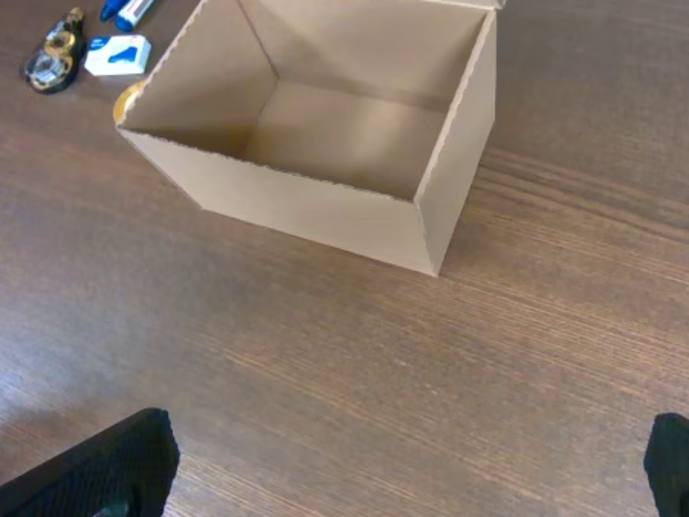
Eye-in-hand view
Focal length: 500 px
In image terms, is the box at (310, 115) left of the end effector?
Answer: yes
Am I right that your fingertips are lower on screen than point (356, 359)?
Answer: Yes.
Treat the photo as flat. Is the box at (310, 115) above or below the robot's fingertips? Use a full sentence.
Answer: In the photo, the box at (310, 115) is above the robot's fingertips.
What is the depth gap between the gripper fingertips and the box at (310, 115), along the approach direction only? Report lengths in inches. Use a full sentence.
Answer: Only counting the approach direction, the box at (310, 115) is forward of the fingertip plane by 13.4 in.
